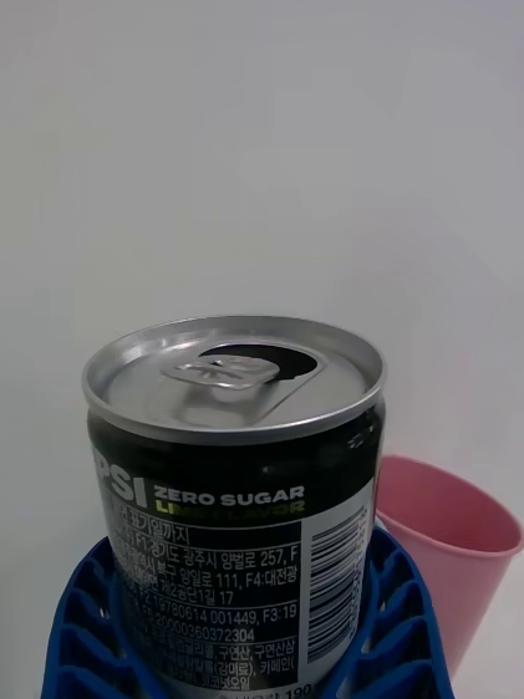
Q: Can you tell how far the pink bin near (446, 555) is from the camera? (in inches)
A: 14.6 inches
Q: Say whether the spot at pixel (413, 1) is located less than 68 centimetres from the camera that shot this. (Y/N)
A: Y
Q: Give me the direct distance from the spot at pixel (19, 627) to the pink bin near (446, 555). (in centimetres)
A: 32.1 centimetres
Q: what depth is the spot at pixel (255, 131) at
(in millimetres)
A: 330 millimetres
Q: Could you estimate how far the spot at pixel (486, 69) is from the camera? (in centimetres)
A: 43.1 centimetres
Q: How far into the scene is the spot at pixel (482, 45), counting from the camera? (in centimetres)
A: 42.0 centimetres
